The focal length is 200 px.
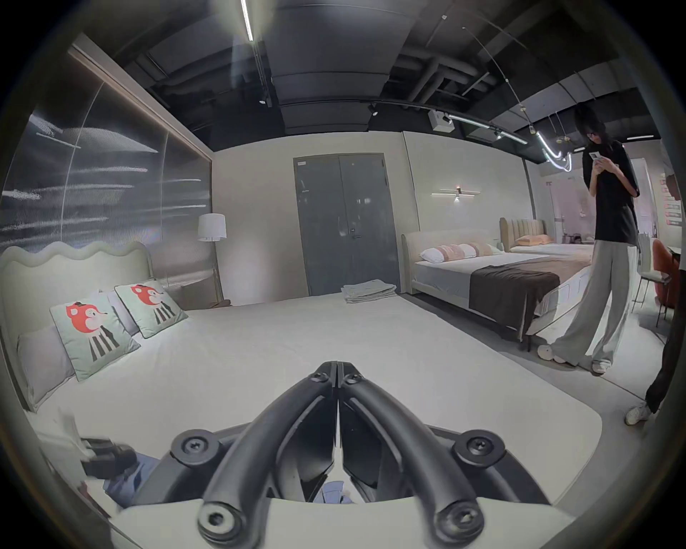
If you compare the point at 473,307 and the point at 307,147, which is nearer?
the point at 473,307

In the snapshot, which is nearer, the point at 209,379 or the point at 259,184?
the point at 209,379

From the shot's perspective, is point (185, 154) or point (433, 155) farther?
point (433, 155)

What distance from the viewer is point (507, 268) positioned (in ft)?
4.65

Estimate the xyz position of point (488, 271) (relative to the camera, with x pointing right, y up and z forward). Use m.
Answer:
(1.240, 0.036, 1.447)

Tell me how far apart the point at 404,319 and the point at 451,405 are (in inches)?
19.48

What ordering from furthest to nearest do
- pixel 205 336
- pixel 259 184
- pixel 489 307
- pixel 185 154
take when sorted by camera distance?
pixel 259 184 > pixel 185 154 > pixel 489 307 > pixel 205 336

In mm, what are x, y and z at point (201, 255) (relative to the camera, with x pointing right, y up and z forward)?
(-1900, 278, 2298)

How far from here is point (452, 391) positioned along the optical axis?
34.4 centimetres

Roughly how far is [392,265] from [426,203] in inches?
46.73

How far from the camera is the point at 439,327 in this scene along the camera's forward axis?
0.66 m

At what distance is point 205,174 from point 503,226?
5489mm

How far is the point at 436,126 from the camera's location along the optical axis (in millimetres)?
2847

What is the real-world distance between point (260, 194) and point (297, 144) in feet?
3.25

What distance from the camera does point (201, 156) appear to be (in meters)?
2.25

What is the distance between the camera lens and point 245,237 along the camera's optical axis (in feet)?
9.15

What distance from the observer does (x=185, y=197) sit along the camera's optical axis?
1.95 metres

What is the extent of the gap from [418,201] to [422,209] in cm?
14.4

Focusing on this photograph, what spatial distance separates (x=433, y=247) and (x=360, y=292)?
2.16 m

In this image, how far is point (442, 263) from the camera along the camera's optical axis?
7.983ft

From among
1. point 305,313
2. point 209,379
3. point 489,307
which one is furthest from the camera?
point 489,307

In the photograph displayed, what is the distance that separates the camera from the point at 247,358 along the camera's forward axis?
23.11 inches

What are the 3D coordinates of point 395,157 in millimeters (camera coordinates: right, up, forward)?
(866, 1954, 2940)
